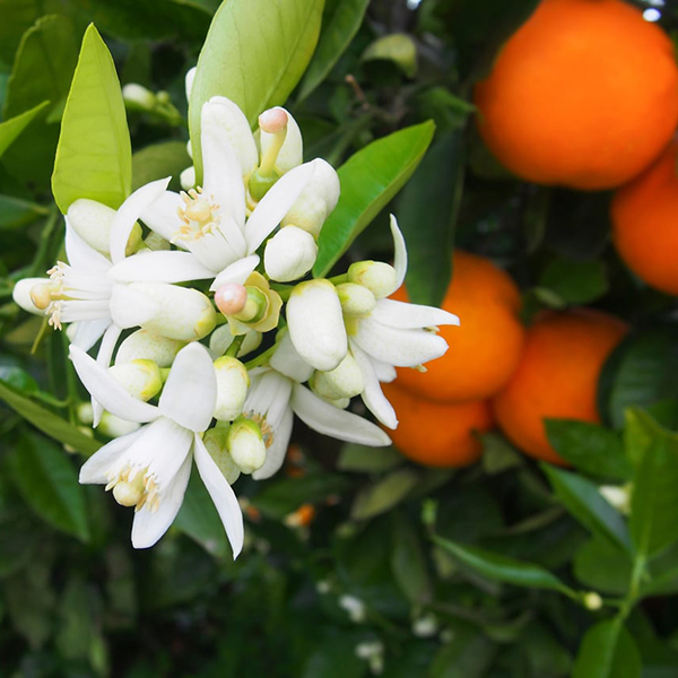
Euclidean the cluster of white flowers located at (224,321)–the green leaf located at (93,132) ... 0.044 m
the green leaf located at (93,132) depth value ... 0.225 m
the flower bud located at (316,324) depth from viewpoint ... 0.218 m
